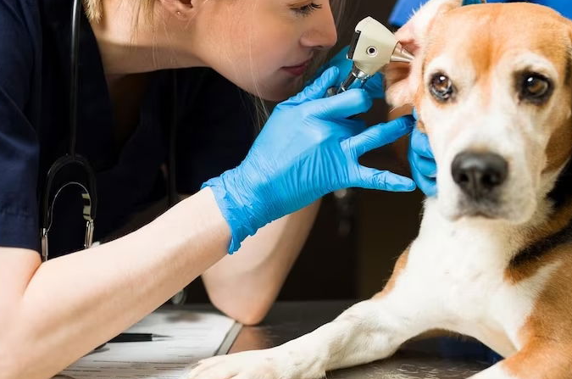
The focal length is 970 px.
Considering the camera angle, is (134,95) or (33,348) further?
(134,95)

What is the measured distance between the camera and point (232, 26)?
1.37 m

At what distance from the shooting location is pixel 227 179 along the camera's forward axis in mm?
1233

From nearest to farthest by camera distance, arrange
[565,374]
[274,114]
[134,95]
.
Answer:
[565,374] → [274,114] → [134,95]

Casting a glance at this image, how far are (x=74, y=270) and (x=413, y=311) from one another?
46 cm

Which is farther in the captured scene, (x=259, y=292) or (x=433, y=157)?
(x=259, y=292)

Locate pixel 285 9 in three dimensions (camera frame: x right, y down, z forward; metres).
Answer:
(0.00, -0.25, 1.35)

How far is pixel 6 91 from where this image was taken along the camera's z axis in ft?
3.93

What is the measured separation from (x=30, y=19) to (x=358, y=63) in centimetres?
44

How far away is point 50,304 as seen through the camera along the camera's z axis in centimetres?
113

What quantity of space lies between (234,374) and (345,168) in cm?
30

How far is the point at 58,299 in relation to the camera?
113cm

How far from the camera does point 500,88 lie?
3.93 feet

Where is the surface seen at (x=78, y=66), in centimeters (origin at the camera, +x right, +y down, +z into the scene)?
(-30, -18, 141)

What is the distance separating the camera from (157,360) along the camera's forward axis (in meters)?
1.35

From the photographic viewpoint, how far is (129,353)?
4.57ft

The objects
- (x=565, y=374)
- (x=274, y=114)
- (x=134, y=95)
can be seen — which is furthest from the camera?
(x=134, y=95)

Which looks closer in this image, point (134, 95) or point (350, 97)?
point (350, 97)

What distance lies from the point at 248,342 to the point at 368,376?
260mm

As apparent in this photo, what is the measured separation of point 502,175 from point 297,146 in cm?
29

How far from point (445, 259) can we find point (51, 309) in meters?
0.51

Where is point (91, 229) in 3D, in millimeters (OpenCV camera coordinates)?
(-265, 54, 1337)

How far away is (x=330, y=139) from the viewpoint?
127cm
